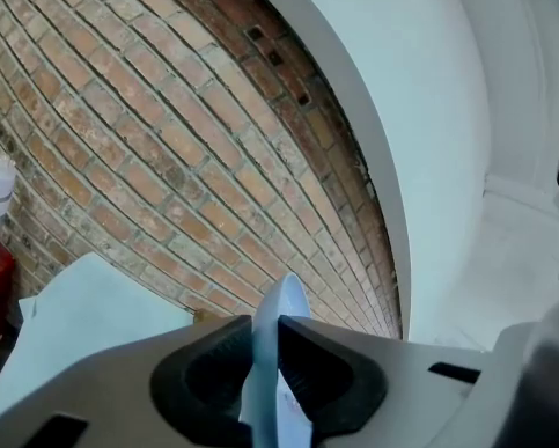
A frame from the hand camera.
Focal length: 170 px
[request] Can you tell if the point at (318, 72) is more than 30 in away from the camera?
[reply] No
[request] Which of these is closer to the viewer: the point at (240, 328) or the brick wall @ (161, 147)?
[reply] I'd say the point at (240, 328).
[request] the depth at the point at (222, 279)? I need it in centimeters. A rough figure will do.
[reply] That's 45 cm.
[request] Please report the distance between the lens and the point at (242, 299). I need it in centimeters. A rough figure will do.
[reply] Maybe 50 cm.
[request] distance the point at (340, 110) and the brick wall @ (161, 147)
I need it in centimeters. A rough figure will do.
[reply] Looks like 46 cm.
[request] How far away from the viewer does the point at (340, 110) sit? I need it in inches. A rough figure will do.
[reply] 17 in or so.
